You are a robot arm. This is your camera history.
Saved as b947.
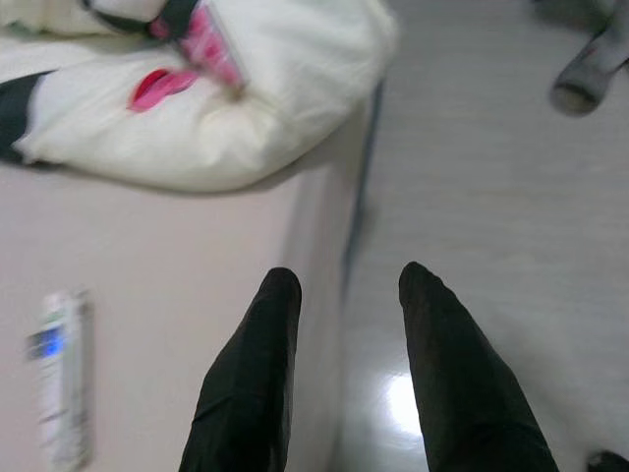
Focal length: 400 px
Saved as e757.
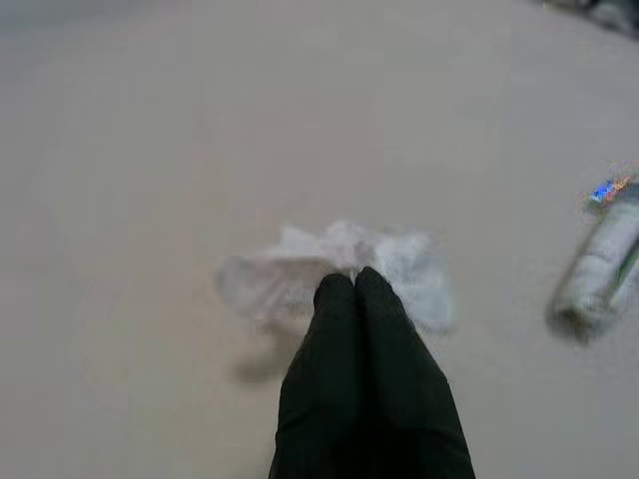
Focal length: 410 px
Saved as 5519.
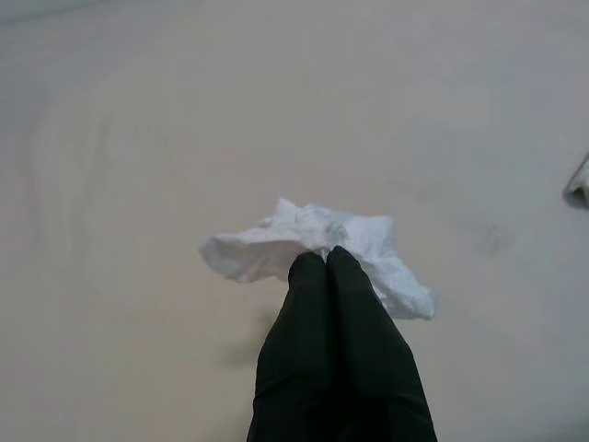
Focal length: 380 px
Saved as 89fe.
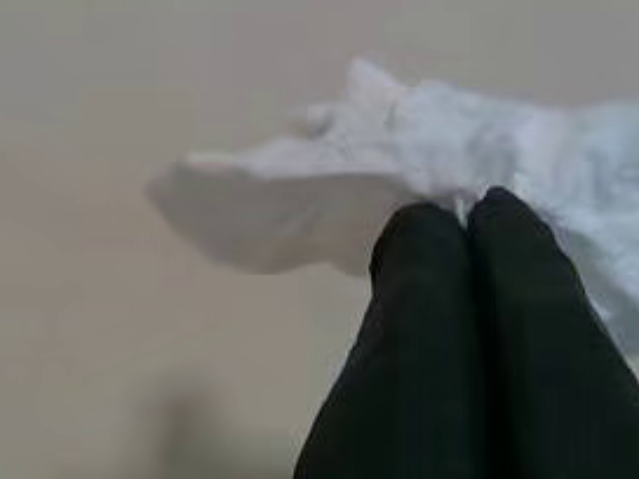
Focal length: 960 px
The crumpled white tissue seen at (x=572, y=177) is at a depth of 11.6 centimeters.
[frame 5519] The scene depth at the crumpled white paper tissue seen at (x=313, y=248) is 10.9 centimeters.
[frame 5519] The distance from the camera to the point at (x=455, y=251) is 23.6 centimeters.
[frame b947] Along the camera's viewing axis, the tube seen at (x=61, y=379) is 32.5 centimeters out.
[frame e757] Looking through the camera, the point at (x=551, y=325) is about 17.1 centimeters away.
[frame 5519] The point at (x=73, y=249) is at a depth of 28.9 centimeters.
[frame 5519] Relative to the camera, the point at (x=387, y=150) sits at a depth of 30.7 centimeters.
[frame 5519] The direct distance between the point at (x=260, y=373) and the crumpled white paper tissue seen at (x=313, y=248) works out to 4.9 centimeters.
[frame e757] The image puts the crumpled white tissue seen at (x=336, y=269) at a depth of 11.2 centimeters.
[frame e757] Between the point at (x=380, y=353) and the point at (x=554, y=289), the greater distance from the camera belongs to the point at (x=554, y=289).
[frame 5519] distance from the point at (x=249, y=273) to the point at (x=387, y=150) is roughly 21.9 centimeters
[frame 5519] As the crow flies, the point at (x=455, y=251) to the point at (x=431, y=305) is 13.8 centimeters.
